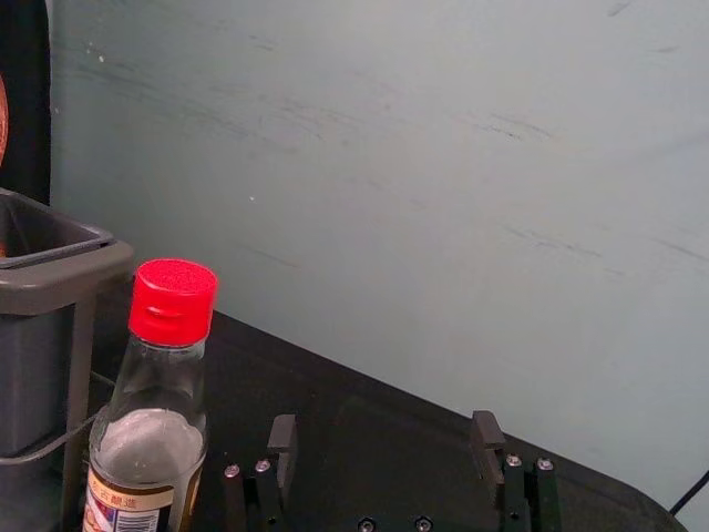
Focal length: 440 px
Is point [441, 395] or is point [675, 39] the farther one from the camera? point [441, 395]
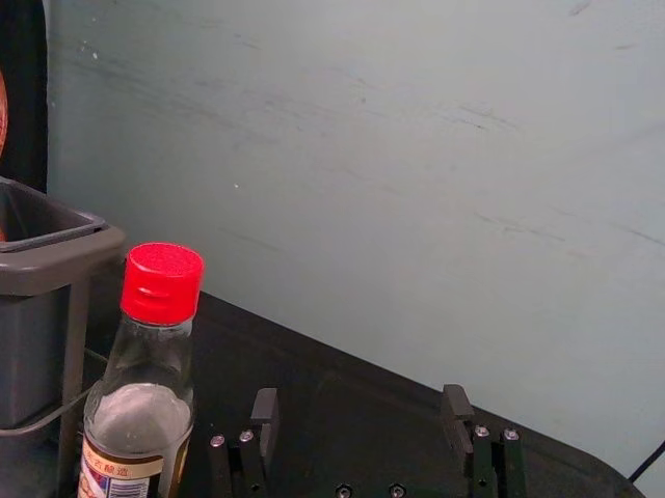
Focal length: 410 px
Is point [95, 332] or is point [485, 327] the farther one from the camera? point [485, 327]
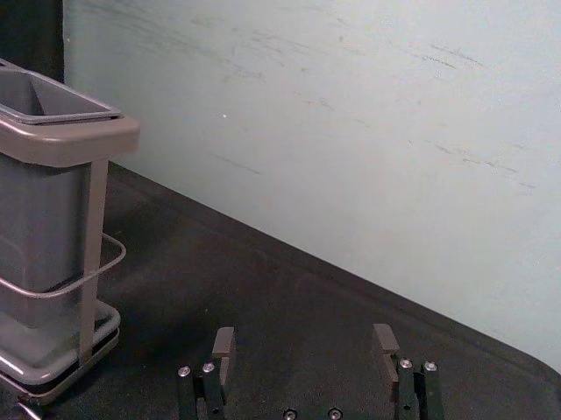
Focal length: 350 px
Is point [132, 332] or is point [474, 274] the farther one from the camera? point [474, 274]
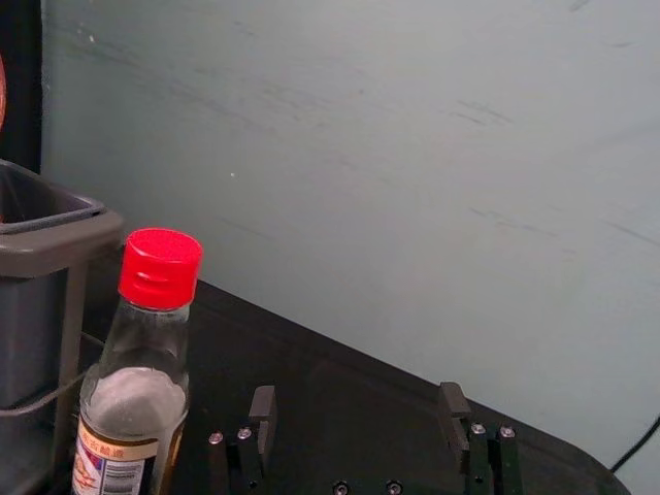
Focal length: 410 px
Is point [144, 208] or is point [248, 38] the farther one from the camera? point [144, 208]
